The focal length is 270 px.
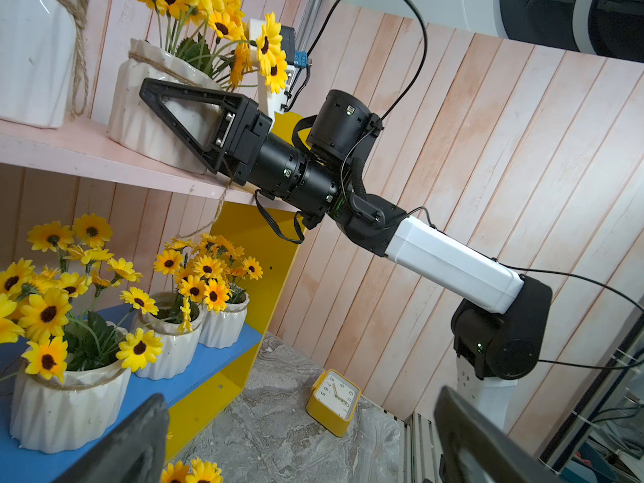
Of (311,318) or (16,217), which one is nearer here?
(16,217)

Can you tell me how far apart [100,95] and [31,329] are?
1.321 ft

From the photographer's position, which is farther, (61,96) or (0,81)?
(61,96)

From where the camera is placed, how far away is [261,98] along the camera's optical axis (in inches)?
10.48

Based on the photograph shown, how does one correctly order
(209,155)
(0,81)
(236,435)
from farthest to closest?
(236,435) → (209,155) → (0,81)

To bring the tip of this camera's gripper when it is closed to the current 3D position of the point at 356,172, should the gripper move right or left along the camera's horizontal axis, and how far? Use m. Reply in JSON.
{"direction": "right", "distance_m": 0.043}

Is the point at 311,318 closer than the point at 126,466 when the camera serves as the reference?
No

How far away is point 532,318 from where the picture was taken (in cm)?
35.7

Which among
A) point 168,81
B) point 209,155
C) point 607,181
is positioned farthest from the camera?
point 607,181

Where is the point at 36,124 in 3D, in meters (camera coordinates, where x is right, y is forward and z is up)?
(-0.161, 0.141, 0.062)

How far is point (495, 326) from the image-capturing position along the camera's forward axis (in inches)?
14.70

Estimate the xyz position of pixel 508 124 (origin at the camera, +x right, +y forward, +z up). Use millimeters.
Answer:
(449, 702, 266)

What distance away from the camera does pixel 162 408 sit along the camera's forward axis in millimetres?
79

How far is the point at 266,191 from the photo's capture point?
29.2cm

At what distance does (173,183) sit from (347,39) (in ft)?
2.645

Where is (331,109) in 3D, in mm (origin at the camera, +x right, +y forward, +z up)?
(9, 289, 130)

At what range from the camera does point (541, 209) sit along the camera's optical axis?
2.262 ft

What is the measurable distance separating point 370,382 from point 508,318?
1.846 ft

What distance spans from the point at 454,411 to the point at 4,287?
30.4 cm

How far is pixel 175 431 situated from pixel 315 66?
91.2 cm

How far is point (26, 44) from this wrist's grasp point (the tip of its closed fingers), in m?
0.206

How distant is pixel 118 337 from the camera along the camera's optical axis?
10.78 inches

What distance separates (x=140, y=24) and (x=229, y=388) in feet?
2.139

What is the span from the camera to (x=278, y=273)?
518 millimetres

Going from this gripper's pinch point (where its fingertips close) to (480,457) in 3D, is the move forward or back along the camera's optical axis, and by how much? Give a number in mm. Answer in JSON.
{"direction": "back", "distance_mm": 17}

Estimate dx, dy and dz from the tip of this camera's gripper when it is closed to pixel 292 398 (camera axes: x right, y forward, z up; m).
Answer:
(-0.063, 0.526, -0.290)

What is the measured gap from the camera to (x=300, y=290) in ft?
2.885
